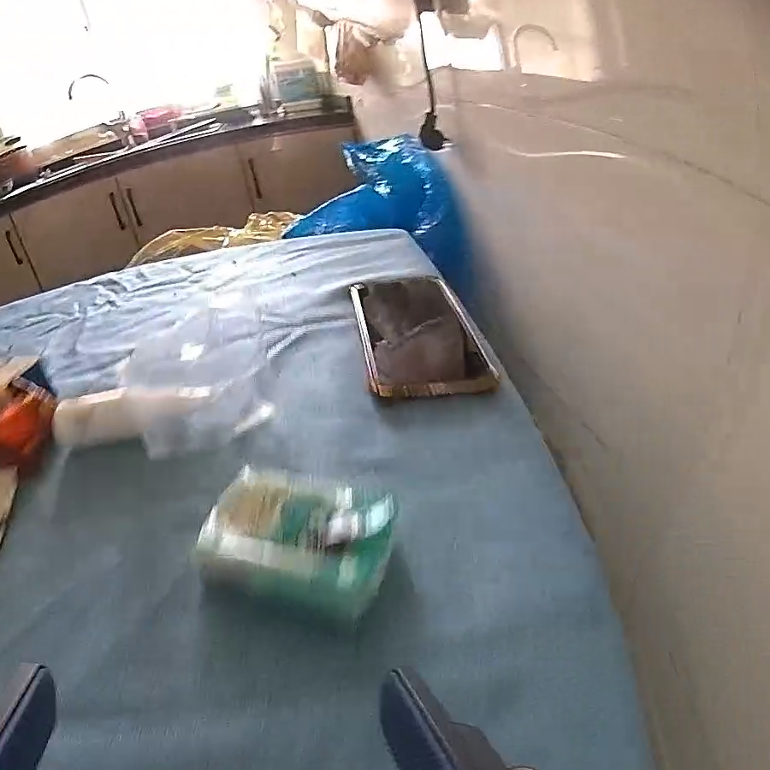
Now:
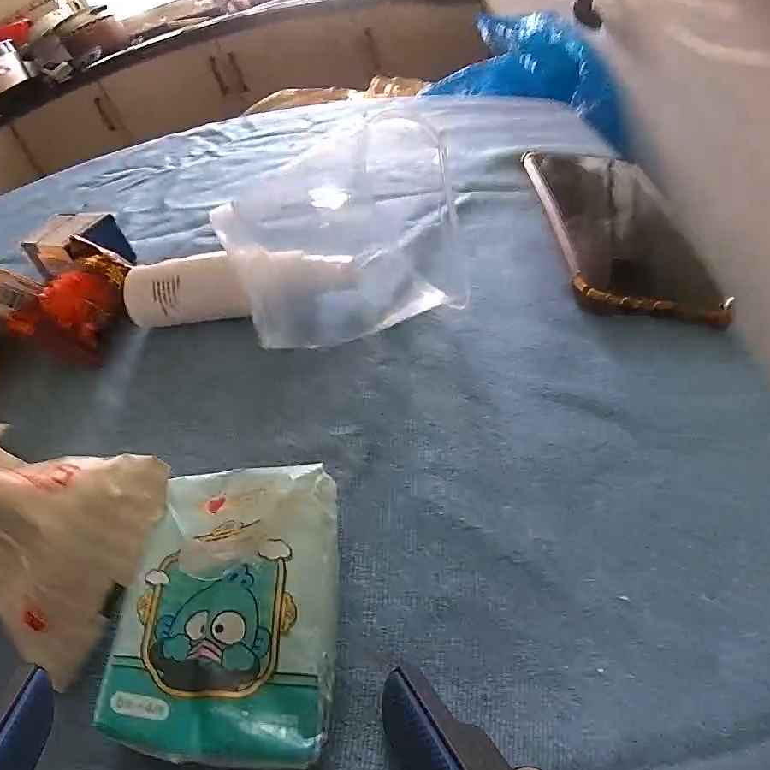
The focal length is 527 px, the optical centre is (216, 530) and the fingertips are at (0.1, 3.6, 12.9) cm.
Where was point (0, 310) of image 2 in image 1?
out of view
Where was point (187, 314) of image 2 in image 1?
[98, 436]
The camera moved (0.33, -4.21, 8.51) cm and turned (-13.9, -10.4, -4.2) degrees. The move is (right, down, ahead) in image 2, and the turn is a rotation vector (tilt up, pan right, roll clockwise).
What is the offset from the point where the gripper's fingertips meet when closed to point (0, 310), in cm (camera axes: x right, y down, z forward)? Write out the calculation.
Same point in image 1: out of view, so can't triangulate
Depth ≈ 22.1 cm
Right of the camera ≈ -10.3 cm
Down from the camera ≈ -10.5 cm
Offset = (right, down, depth) - fingertips = (-10.3, -10.5, 22.1) - (0.1, 3.6, 12.9) = (-10.4, -14.1, 9.2) cm
Is that point where the fingertips would close? no
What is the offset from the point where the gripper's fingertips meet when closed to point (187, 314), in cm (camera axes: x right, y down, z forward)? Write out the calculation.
Same point in image 1: (98, 436)
Lens distortion: too large to triangulate
Depth ≈ 21.6 cm
Right of the camera ≈ -1.2 cm
Down from the camera ≈ -9.5 cm
Offset = (right, down, depth) - fingertips = (-1.2, -9.5, 21.6) - (0.1, 3.6, 12.9) = (-1.3, -13.1, 8.7) cm
Is that point where the fingertips would close? no
